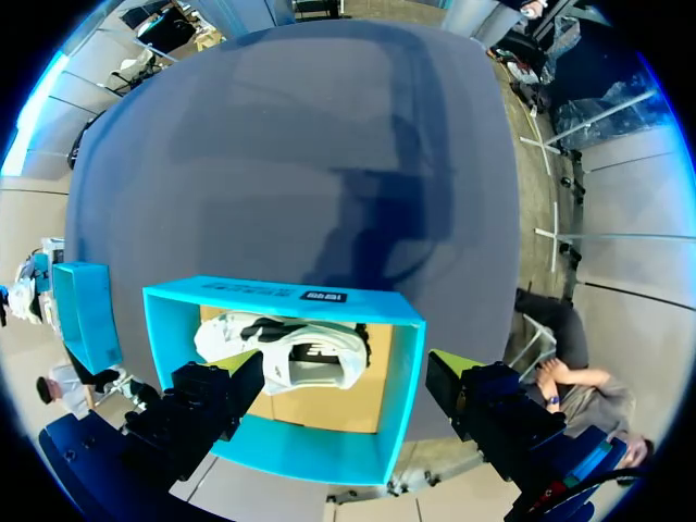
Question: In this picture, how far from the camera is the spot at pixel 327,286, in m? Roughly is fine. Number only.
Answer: 0.36

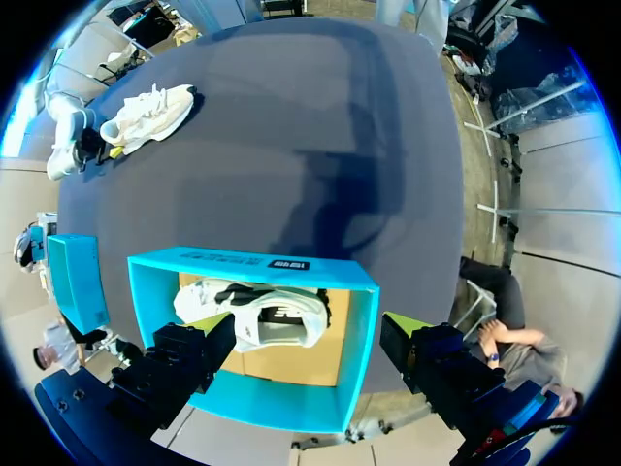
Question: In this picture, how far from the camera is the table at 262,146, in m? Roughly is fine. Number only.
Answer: 0.35

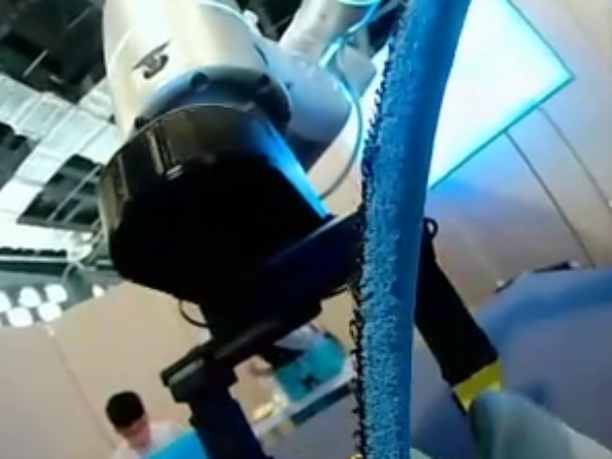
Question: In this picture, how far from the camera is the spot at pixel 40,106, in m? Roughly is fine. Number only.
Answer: 4.37

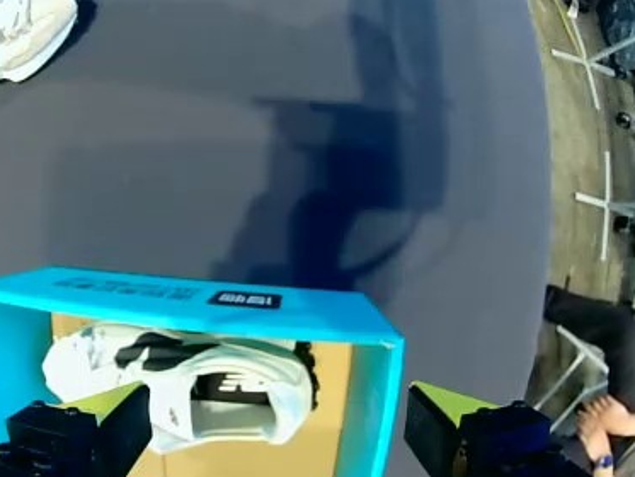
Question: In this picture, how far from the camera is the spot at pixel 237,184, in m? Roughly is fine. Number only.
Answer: 0.35

